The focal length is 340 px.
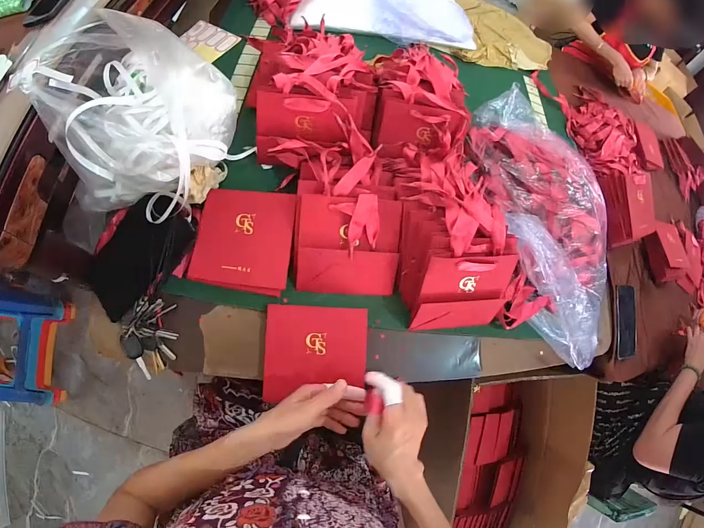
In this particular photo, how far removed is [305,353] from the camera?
461mm

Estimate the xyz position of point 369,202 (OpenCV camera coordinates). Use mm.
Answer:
(23, -80, 447)

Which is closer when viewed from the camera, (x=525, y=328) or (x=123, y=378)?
(x=525, y=328)

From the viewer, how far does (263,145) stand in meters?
0.46

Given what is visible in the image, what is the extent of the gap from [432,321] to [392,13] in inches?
24.23

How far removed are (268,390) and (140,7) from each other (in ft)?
2.02

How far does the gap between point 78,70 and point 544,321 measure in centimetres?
80.4

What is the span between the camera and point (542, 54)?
2.378 ft

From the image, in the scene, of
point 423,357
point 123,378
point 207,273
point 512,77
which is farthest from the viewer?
point 123,378

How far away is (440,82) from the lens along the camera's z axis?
18.47 inches

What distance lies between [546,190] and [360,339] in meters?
0.38

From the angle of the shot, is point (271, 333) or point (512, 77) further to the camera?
point (512, 77)

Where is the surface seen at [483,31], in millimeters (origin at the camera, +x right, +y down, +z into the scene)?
(362, -603, 703)

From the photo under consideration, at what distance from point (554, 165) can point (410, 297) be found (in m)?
0.33

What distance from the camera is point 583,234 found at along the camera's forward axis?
1.616 feet

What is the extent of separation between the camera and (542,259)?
1.430 ft

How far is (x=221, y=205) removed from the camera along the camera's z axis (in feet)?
1.55

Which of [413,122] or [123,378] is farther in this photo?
[123,378]

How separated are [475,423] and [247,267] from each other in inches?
25.61

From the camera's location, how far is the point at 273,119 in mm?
446

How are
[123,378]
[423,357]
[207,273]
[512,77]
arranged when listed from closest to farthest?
[207,273] → [423,357] → [512,77] → [123,378]

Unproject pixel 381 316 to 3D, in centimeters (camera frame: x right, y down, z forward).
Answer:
(4.3, 7.6, 49.3)

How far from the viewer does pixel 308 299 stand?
1.576 feet
